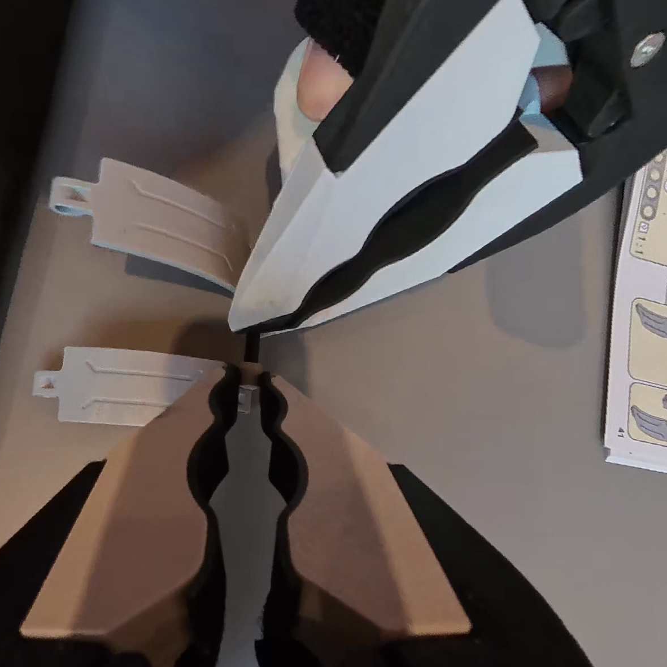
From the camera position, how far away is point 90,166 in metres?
0.166

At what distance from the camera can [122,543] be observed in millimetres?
66

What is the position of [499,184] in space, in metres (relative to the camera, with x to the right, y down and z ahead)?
(0.039, -0.034, 0.132)

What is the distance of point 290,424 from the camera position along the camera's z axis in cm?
10.5

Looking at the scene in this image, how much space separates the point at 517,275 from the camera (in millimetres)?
213

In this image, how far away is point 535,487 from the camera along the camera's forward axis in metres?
0.187

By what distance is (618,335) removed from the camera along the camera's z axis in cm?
21.9

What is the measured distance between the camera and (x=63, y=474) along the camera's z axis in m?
0.130

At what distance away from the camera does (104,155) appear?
6.65 inches

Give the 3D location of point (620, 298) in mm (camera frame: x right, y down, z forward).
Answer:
(117, -9, 225)

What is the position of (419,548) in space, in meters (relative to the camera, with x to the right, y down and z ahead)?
(0.014, 0.037, 0.075)

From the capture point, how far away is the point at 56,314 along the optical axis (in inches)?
5.74
